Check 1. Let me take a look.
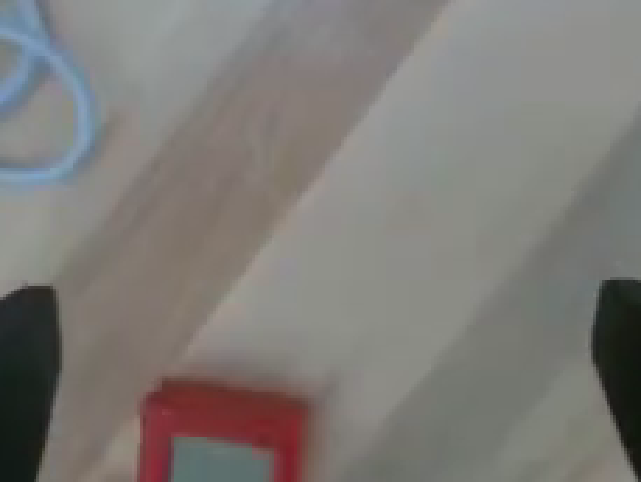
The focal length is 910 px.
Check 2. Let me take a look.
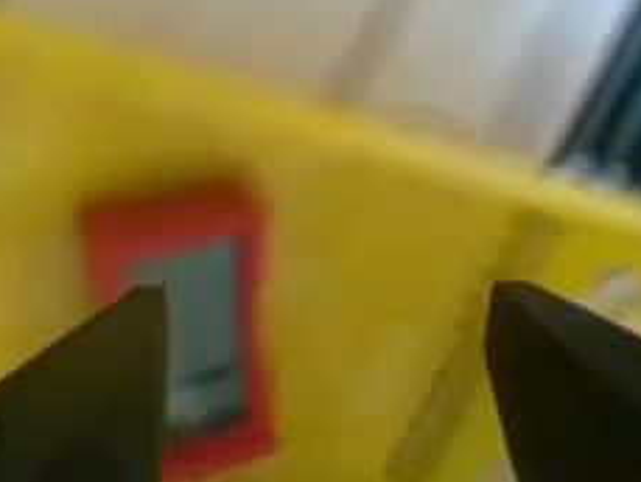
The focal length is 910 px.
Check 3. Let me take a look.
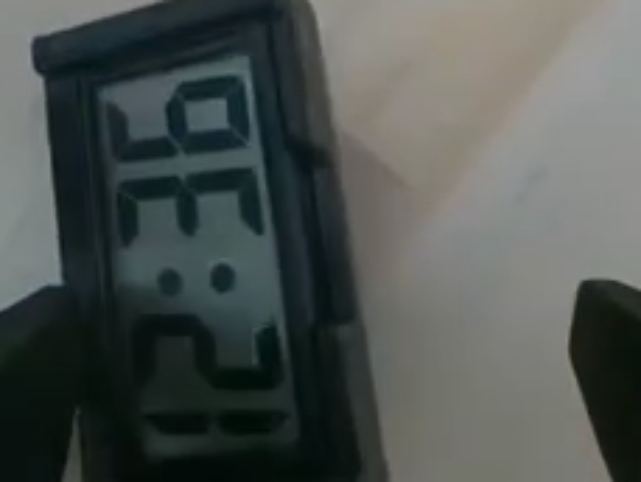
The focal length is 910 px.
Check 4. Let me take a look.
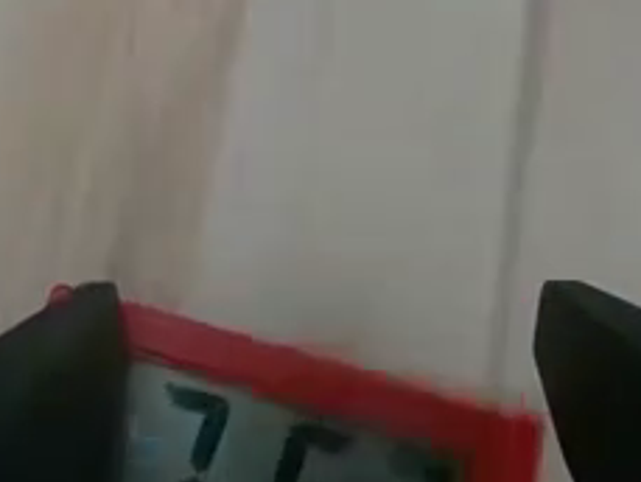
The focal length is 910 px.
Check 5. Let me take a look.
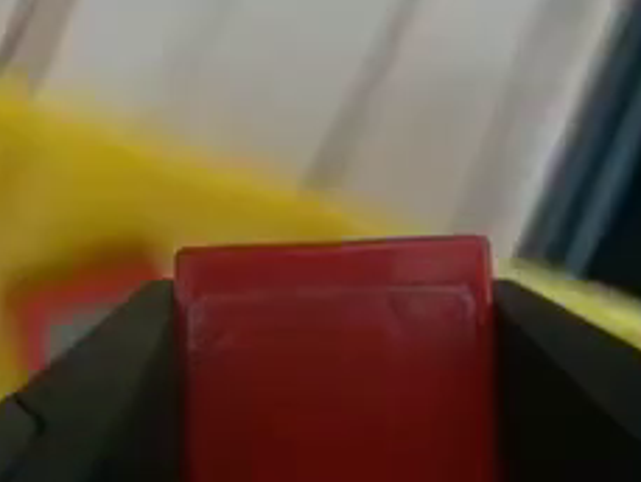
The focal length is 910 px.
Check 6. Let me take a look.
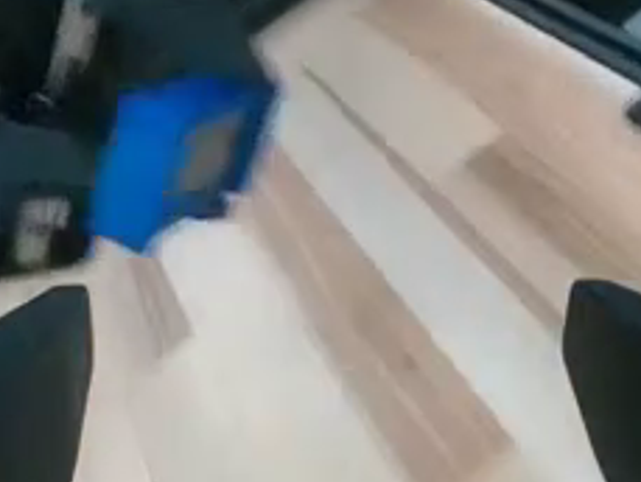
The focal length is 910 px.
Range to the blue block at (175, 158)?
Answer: 20.0 cm
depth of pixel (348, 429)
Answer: 37.1 cm
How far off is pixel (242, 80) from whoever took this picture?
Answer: 23.3 cm
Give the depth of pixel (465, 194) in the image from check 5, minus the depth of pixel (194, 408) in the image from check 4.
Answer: 15.0 cm
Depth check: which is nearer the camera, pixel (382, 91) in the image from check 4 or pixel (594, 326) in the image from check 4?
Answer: pixel (594, 326) in the image from check 4
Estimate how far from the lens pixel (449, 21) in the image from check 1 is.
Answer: 19.0 cm
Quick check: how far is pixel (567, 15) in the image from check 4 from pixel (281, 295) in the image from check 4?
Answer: 6.3 cm
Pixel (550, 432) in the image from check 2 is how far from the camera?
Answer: 9.2 cm
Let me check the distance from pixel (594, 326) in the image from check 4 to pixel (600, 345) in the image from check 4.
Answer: 0.2 cm
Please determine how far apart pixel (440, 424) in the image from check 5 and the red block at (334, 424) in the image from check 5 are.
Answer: 1.1 cm
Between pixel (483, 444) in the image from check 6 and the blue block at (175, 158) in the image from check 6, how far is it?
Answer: 18.9 cm
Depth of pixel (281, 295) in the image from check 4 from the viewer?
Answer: 12.7 cm
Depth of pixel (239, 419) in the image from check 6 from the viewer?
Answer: 40.3 cm
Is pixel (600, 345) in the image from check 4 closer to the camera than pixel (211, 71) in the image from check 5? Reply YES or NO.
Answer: YES
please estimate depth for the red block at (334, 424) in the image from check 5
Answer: 9.4 cm
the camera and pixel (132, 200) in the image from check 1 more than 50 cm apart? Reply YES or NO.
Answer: NO
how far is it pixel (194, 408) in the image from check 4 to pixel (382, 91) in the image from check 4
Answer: 5.6 cm
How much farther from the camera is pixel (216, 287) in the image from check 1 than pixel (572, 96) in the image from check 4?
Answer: 6.6 cm
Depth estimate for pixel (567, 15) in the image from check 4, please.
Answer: 14.3 cm
